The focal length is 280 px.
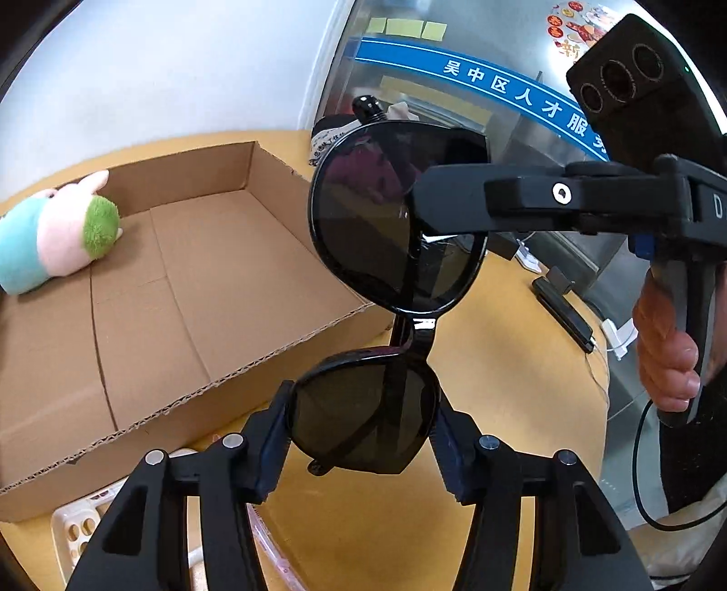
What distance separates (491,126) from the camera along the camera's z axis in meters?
0.58

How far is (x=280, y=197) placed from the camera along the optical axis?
33.5cm

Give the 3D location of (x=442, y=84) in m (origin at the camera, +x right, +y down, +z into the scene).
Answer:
(0.243, -0.680, 0.600)

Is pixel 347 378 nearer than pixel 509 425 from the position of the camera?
Yes

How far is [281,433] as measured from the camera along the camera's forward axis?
0.09 meters

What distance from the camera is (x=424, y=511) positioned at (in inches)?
6.48

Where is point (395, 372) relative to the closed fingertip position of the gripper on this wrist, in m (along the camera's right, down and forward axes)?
(0.013, -0.014, -0.035)

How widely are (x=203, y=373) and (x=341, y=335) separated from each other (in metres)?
0.11

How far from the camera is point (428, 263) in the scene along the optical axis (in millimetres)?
88

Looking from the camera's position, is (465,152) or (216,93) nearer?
(465,152)

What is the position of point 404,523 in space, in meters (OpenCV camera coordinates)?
(0.031, 0.147, 0.156)

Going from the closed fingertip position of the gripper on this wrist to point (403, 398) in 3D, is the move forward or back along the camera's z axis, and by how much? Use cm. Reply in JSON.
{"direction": "back", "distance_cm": 3.3}

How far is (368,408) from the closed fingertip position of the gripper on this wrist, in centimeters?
3.1

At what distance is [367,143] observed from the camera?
3.10 inches

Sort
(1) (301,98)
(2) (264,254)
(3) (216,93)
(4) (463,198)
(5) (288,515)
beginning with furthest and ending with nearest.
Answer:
(1) (301,98)
(3) (216,93)
(2) (264,254)
(5) (288,515)
(4) (463,198)

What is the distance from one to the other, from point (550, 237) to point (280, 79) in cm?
96.7

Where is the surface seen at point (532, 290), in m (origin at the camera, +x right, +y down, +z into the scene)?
(0.342, -0.046, 0.481)

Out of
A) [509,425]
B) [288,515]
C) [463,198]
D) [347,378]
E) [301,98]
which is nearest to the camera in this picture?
[463,198]

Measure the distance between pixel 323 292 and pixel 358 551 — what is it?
0.768 feet

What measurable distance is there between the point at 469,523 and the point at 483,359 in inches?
7.21

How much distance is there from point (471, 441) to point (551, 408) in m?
0.29

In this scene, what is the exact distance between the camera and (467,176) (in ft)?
0.20

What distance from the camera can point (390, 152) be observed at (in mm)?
79

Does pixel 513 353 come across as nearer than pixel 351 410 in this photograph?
No

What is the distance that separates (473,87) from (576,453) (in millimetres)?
861

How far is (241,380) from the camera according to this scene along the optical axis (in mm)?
128

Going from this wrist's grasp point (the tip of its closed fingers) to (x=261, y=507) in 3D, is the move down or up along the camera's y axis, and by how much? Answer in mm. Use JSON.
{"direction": "down", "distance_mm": 89}
